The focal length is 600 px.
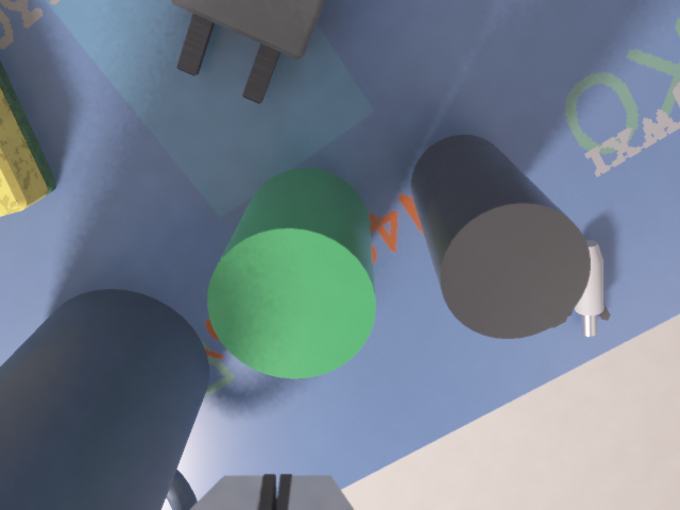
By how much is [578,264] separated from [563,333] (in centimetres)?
10.3

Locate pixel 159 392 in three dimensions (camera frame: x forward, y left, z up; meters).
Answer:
(0.195, 0.059, -0.045)

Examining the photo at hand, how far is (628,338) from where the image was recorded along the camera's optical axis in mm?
233

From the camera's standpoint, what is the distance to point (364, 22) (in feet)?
0.624

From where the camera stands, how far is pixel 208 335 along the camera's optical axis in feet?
0.773

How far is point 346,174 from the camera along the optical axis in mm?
209

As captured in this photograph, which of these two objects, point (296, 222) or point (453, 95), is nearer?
point (296, 222)

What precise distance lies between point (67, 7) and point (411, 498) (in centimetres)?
145.8

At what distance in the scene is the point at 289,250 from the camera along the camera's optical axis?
0.154 m

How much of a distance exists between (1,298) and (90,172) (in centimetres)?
6.6

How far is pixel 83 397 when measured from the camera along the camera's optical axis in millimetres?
171

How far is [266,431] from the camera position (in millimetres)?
253

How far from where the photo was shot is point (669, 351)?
1.282 m

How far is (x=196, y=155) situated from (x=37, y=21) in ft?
0.210

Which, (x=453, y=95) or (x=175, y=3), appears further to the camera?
(x=453, y=95)

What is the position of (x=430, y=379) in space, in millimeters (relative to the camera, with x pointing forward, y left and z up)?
(242, -37, -51)
